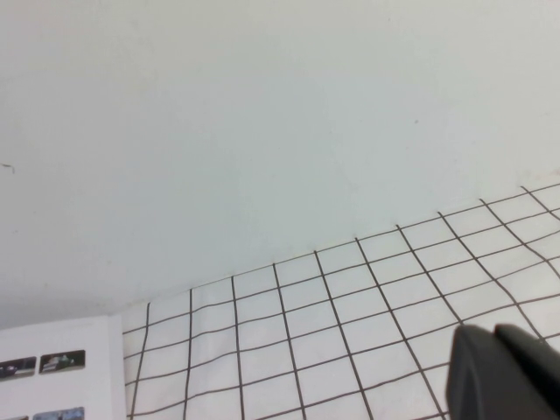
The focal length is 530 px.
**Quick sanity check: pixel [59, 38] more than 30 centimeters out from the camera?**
Yes.

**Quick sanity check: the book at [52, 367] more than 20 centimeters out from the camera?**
Yes.

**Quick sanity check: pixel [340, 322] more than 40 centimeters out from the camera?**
Yes.

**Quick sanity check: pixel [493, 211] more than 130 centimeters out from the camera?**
No.

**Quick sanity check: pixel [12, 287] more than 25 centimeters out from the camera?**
Yes.

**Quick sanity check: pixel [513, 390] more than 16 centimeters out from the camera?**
No.

